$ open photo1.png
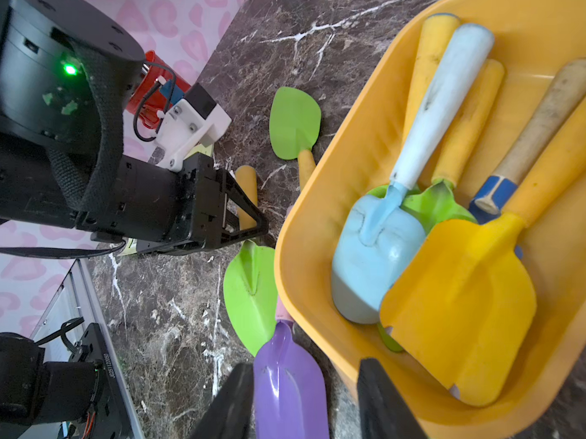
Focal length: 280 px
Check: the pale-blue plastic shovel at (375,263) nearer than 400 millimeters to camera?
yes
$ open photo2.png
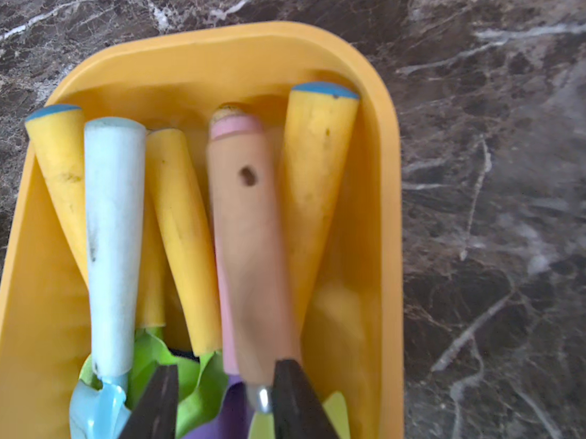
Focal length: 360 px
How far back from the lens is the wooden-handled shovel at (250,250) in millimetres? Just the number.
131
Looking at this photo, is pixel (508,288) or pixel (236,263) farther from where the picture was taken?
pixel (508,288)
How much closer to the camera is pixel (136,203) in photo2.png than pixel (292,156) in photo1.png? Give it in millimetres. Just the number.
188
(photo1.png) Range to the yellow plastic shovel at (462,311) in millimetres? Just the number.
153
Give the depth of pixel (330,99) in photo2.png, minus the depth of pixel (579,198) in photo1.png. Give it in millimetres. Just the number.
-39
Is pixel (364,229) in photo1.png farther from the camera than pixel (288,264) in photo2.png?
yes
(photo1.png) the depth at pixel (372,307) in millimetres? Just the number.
197
